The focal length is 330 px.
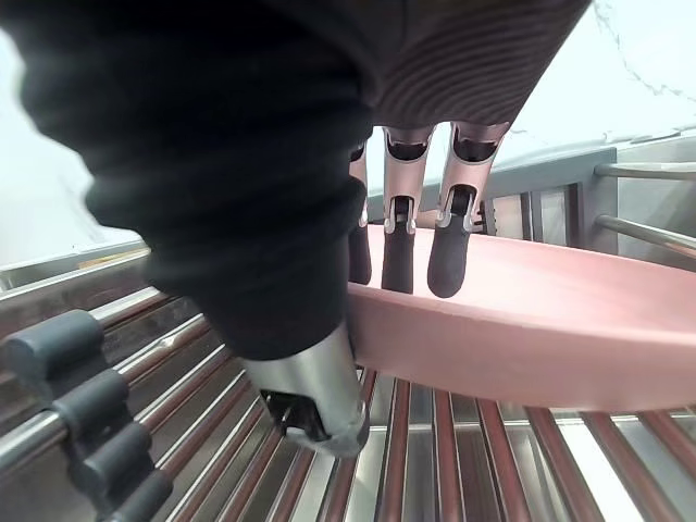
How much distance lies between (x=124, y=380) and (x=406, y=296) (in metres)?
0.096

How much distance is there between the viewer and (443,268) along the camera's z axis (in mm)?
140

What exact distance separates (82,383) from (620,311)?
0.215 metres

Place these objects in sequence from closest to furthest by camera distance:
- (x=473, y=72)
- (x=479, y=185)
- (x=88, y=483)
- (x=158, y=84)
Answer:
(x=158, y=84), (x=473, y=72), (x=88, y=483), (x=479, y=185)

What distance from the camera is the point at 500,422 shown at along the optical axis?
148mm

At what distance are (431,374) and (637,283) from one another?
14.7 centimetres

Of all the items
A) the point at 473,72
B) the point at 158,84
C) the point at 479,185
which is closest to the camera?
the point at 158,84

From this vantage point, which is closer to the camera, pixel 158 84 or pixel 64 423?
pixel 158 84

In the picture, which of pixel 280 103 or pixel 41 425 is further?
pixel 41 425

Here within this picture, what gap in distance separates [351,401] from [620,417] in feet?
0.369

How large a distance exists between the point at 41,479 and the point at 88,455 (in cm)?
2.1

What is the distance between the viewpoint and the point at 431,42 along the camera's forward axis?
0.052 metres

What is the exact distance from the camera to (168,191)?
4.3cm

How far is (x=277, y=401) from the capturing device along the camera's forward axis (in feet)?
0.235

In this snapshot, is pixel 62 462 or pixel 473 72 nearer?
pixel 473 72

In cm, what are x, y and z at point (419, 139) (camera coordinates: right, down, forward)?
(2.5, -4.2, 10.2)

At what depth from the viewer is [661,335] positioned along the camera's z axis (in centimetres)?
6.5

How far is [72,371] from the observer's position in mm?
98

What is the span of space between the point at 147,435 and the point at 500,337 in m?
0.106

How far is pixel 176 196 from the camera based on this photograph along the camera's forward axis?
43 millimetres

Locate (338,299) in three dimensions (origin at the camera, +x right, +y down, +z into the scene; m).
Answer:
(0.000, 0.005, 0.065)

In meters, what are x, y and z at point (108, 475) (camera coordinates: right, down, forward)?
(-0.062, 0.054, 0.088)

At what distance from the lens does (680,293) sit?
141 mm
